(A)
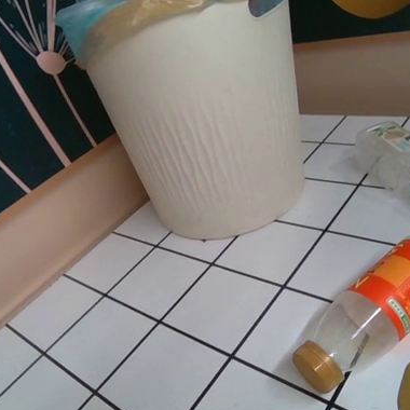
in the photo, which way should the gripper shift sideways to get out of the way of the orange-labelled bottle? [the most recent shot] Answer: left
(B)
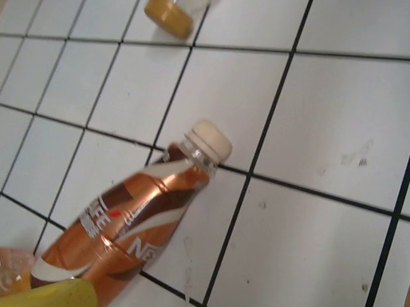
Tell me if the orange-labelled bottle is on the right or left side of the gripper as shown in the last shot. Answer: left
